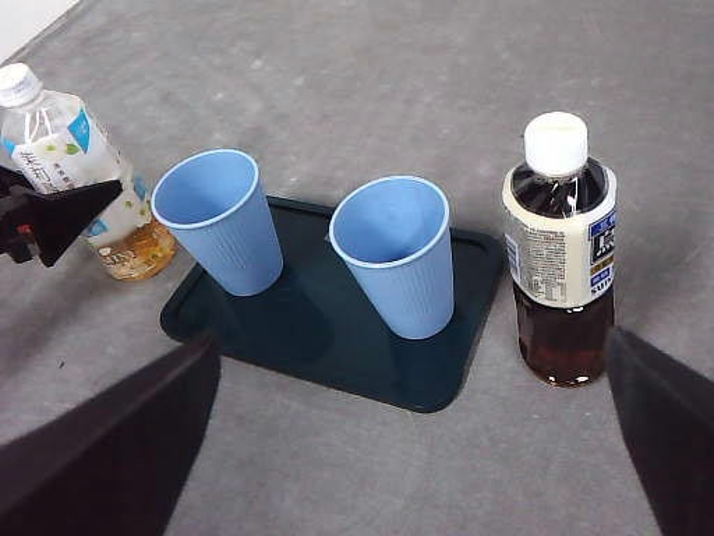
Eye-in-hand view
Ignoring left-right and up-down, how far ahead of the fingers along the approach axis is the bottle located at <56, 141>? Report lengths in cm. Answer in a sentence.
In the pointing direction, the distance still to close between the jaws and the bottle located at <56, 141> is 32.9 centimetres.
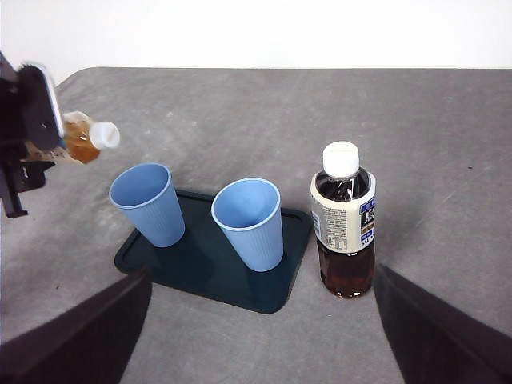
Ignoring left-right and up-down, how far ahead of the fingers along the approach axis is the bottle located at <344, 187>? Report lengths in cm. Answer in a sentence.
In the pointing direction, the distance still to close between the jaws and the bottle located at <344, 187> is 19.2 centimetres.
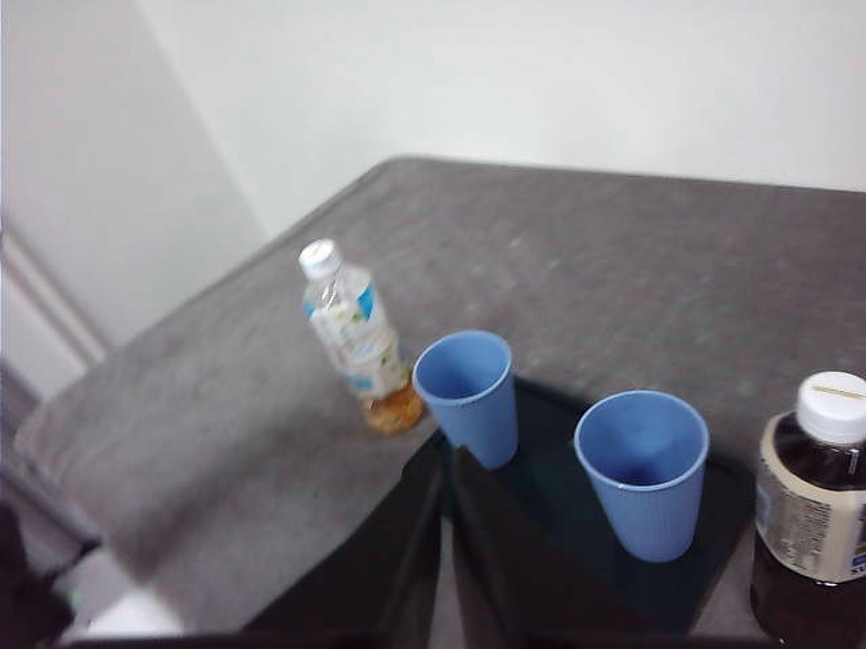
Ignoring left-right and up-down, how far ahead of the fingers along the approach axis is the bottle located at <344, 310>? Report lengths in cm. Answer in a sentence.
In the pointing direction, the distance still to close between the jaws and the bottle located at <344, 310> is 36.2 centimetres.
